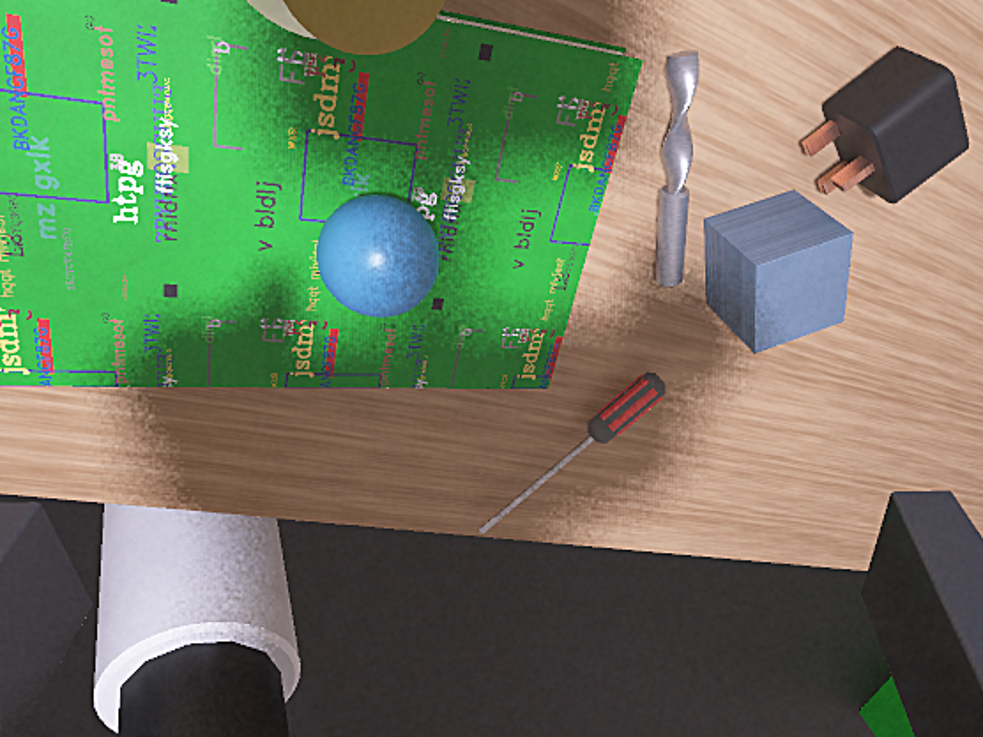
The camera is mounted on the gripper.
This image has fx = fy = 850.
Operator: The book at x=237, y=179 sideways from the fingers: how far? Roughly is fine.
Robot: 9 centimetres to the left.
Operator: Are my fingertips within 33 centimetres of the point at x=115, y=248? (Y/N)
Robot: Y.
Operator: How far in the gripper's pointing direction does the drill bit at x=676, y=170 lie beyond the fingertips? Roughly is fine.
Robot: 26 centimetres.
Operator: how much further does the gripper need to advance to be level with the cube at x=777, y=269
Roughly is fine.
Robot: 24 centimetres.
Operator: Determine whether the cube at x=777, y=269 is positioned to the right of the gripper in the frame. (Y/N)
Robot: Y.
Operator: lateral offset of the screwdriver at x=601, y=428 from the end effector's fingertips. Roughly is fine.
Robot: 3 centimetres to the right.
Operator: Tell me the distance between the camera and the ball at x=377, y=255. Roughly is fine.
Robot: 26 centimetres.
Operator: quick check: the ball at x=377, y=255 left or right of the tool tip
Robot: Left.
